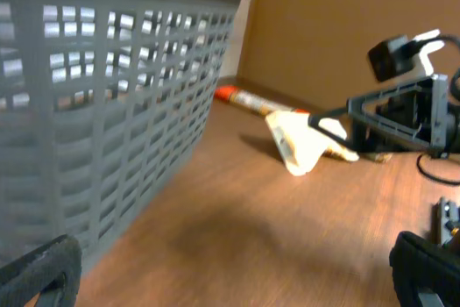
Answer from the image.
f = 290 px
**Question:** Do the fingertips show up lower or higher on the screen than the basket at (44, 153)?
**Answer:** Lower

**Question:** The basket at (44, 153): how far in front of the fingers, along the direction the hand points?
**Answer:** 80 millimetres

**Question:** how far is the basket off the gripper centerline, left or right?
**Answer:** Left by 123 millimetres

